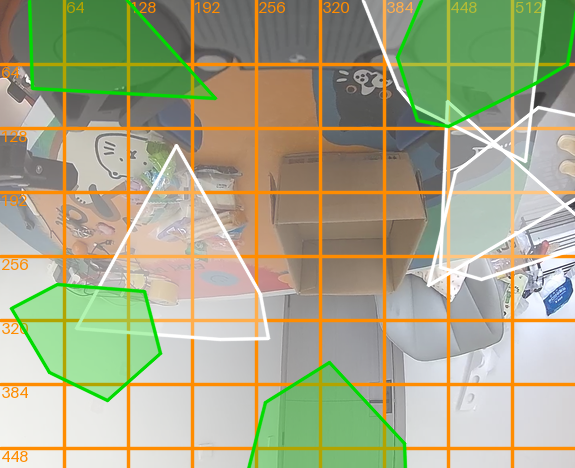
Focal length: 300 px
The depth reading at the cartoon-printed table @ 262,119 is 29.6 centimeters.
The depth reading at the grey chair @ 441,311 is 89.3 centimeters.
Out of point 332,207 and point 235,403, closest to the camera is point 332,207.
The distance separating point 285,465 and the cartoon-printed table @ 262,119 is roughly 220.1 centimeters.
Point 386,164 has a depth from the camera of 30.1 centimeters.
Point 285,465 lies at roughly 162.4 centimeters from the camera.
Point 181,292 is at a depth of 79.4 centimeters.
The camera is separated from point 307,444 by 165.9 centimeters.
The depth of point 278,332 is 210.4 centimeters.
